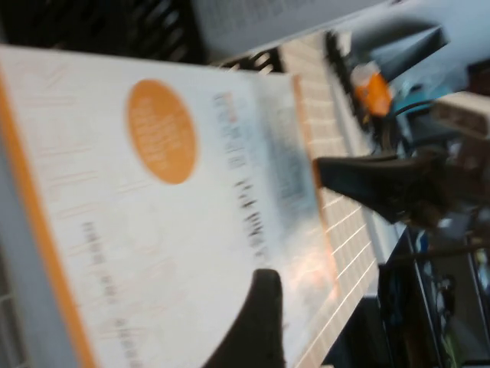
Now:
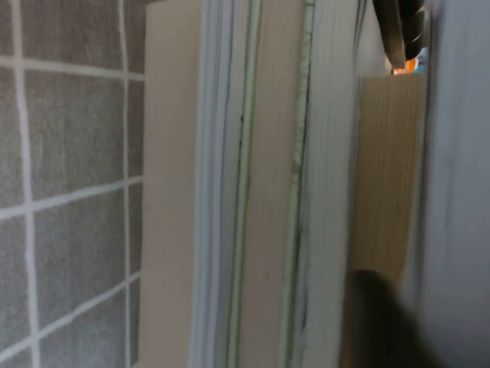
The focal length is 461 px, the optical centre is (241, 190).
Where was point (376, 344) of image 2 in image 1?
on the gripper
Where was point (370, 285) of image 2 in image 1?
on the gripper
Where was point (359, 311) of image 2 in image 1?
on the gripper
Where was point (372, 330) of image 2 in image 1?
on the gripper
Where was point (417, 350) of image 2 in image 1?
on the gripper
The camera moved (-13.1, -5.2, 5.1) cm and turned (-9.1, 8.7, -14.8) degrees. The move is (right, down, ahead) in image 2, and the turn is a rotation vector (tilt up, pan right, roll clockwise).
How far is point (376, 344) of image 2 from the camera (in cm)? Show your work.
Same point in image 1: it moves with the camera, so can't triangulate
Depth by eye ~ 7.9 cm
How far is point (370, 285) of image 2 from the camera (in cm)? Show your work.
Same point in image 1: it moves with the camera, so can't triangulate
Depth by eye ~ 10.1 cm
